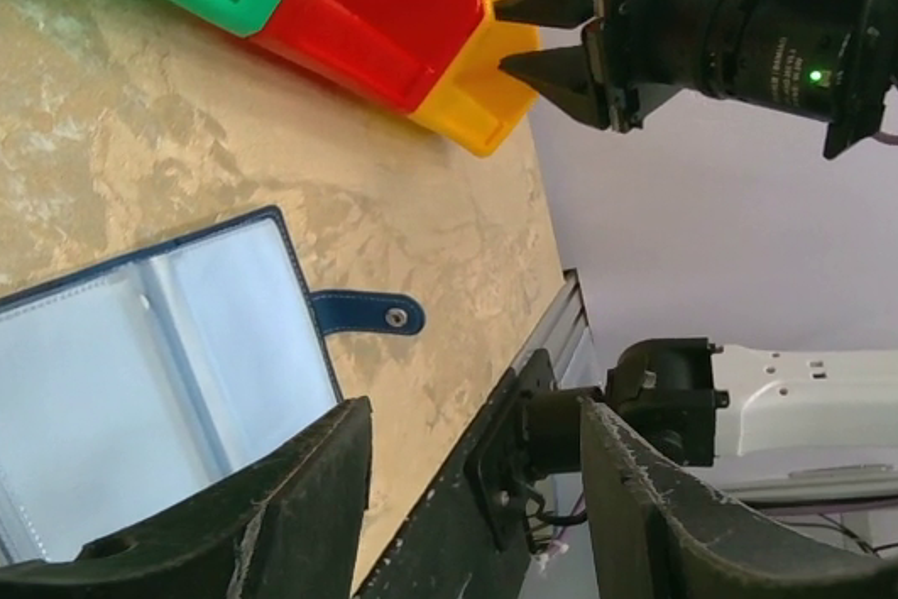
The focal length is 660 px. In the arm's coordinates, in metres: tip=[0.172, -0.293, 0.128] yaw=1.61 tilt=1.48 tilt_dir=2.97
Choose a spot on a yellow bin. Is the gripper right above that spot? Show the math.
Yellow bin: at (474, 105)
Where the gripper would land: (122, 465)
Error right in the image ~ 0.140 m
Error up in the image ~ 0.257 m
Image right, in the arm's axes = (cos(yaw), sin(yaw)) = (cos(1.61), sin(1.61)) = (-0.039, 0.999)
Image up, in the arm's axes = (-sin(yaw), cos(yaw)) = (-0.999, -0.039)
Move = error right * image right + error up * image up = 0.140 * (-0.039, 0.999) + 0.257 * (-0.999, -0.039) = (-0.262, 0.130) m
New position = tip + move = (0.172, -0.293) + (-0.262, 0.130) = (-0.090, -0.163) m
Distance to move = sqrt((-0.262)**2 + 0.130**2) = 0.292 m
Lined up (within 0.02 m)? 0.292 >= 0.02, so no
